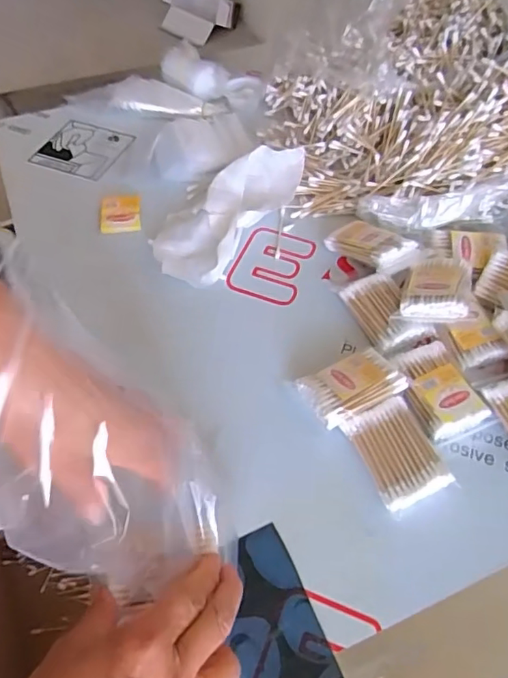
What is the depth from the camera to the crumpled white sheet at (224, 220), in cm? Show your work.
Edges: (297, 148), (176, 278)
True span across the view ~ 18.1 cm
Apparent span = sqrt((297 - 176)**2 + (278 - 148)**2) = 178 px
Focal length ~ 530 px
Distance from the camera = focal length * true span / apparent span = 530 * 18.1 / 178 = 53.9 cm
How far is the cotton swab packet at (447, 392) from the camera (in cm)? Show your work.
Edges: (415, 348), (467, 432)
True span across the view ~ 8.1 cm
Apparent span = sqrt((467 - 415)**2 + (432 - 348)**2) = 99 px
Distance from the camera = focal length * true span / apparent span = 530 * 8.1 / 99 = 43.4 cm
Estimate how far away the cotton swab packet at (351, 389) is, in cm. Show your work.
Edges: (310, 407), (391, 364)
True span across the view ~ 7.4 cm
Apparent span = sqrt((391 - 310)**2 + (407 - 364)**2) = 92 px
Distance from the camera = focal length * true span / apparent span = 530 * 7.4 / 92 = 42.6 cm
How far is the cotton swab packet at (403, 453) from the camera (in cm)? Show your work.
Edges: (369, 409), (423, 499)
True span across the view ~ 7.9 cm
Apparent span = sqrt((423 - 369)**2 + (499 - 409)**2) = 105 px
Distance from the camera = focal length * true span / apparent span = 530 * 7.9 / 105 = 39.9 cm
